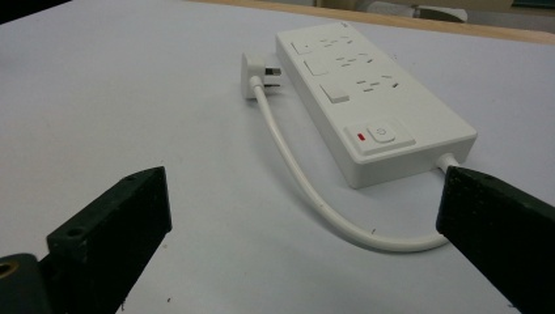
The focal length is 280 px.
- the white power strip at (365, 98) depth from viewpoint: 22 cm
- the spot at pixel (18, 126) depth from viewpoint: 27 cm
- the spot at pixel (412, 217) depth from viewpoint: 17 cm
